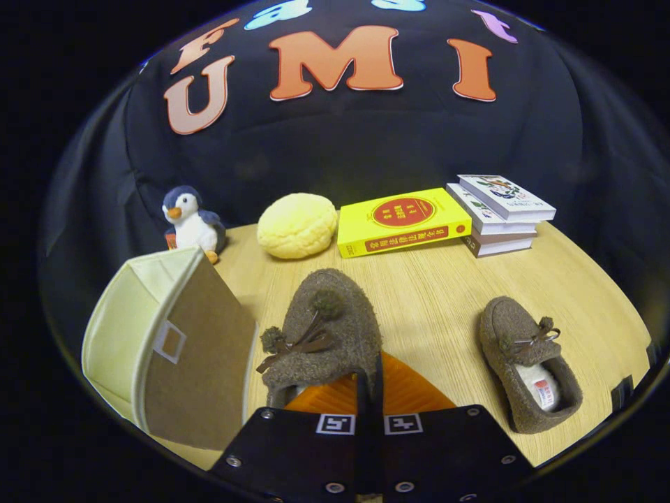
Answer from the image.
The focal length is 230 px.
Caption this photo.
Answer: A gripper reaches toward a brown fuzzy shoe on a wooden table with assorted objects and a dark backdrop behind.
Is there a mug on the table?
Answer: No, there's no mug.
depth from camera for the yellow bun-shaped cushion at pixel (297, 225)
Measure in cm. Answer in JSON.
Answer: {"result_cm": 40.7}
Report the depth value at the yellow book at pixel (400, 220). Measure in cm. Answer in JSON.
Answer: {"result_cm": 43.5}
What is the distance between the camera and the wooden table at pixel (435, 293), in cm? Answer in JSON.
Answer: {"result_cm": 33.2}
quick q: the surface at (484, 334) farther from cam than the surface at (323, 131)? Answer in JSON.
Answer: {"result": false}
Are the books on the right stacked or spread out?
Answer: Stacked
